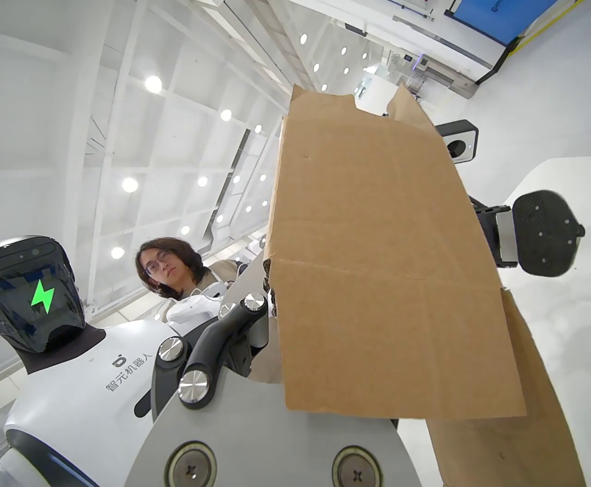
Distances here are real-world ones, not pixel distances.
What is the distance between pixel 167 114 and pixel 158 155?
0.62 m

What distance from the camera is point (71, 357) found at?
354 millimetres

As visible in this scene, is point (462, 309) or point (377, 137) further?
point (377, 137)

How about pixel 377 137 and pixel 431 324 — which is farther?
pixel 377 137

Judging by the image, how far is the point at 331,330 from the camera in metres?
0.06

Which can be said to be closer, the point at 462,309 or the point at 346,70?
the point at 462,309

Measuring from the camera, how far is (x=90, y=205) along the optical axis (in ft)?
9.80

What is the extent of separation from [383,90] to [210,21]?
3.40 metres

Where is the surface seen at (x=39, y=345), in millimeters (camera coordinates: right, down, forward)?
(-423, 183, 367)

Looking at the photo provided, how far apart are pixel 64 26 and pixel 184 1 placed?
152.1cm

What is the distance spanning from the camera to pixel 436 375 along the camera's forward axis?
60 millimetres

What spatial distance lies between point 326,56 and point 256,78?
1.96 m

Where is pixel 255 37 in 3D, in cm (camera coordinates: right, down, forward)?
(-40.1, -326.1, 335.6)

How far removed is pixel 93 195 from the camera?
9.675ft

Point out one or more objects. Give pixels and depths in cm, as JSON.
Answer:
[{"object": "panel", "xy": [378, 258], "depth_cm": 7.3}]

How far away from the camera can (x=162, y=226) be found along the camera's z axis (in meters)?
4.14

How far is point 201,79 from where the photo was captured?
323.3 centimetres

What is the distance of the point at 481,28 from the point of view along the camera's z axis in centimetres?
255.9
